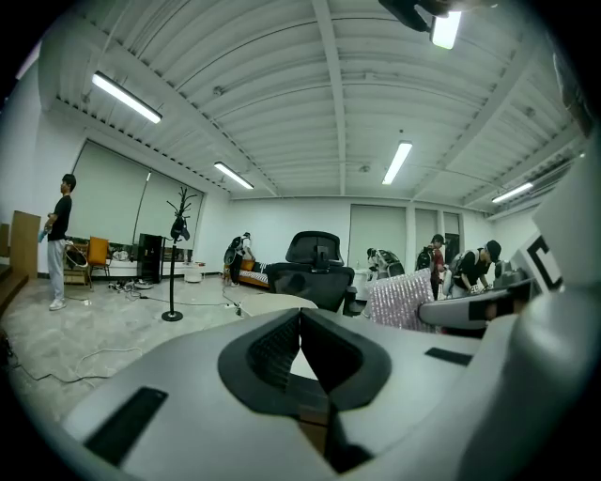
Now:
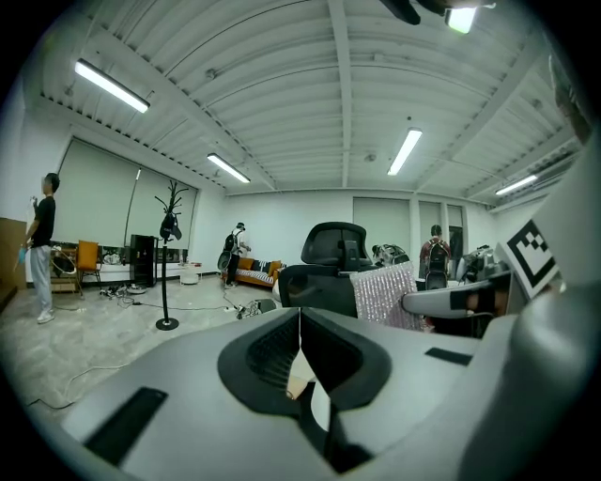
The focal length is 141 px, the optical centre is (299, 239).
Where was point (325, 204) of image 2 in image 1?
[324, 210]
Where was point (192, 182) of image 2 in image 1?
[198, 186]
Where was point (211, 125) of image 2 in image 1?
[218, 136]
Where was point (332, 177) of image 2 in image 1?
[331, 185]
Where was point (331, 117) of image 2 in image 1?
[327, 131]
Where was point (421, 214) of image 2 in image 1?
[417, 221]
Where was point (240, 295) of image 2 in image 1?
[241, 294]
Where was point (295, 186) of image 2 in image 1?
[296, 193]
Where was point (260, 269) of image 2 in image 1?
[260, 270]
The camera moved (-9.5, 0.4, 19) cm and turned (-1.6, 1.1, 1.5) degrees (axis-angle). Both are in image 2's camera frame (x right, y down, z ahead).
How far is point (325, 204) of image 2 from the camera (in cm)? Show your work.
Same point in image 1: (324, 210)
Lens distortion: small
Without the rotation = (324, 210) rotated by (1.6, -1.1, -1.5) degrees = (321, 205)
Parallax in x = 321 - 325 = -4 px, too small to triangulate
Depth by eye: about 358.4 cm
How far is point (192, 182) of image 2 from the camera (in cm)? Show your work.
Same point in image 1: (198, 186)
Lens distortion: too large to triangulate
Depth by eye: about 310.8 cm
